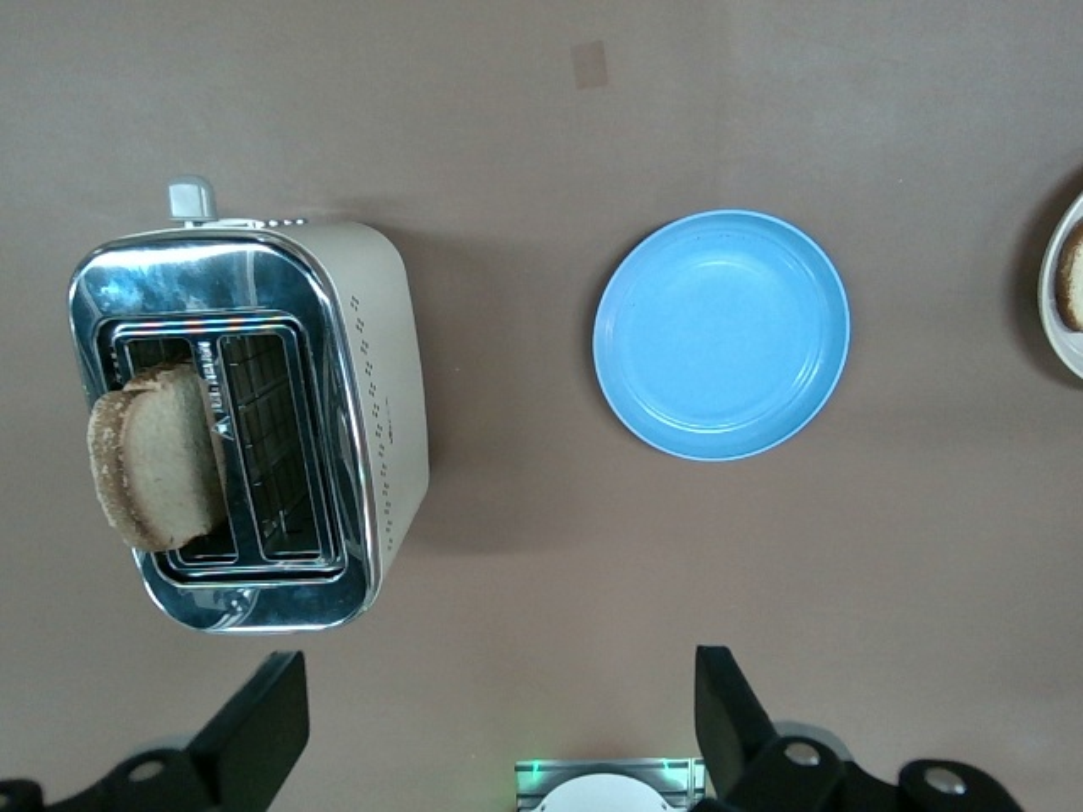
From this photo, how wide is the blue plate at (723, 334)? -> 20.0 cm
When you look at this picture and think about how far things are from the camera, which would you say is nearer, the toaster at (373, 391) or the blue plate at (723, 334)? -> the toaster
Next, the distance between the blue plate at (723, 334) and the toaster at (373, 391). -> 28.2 cm
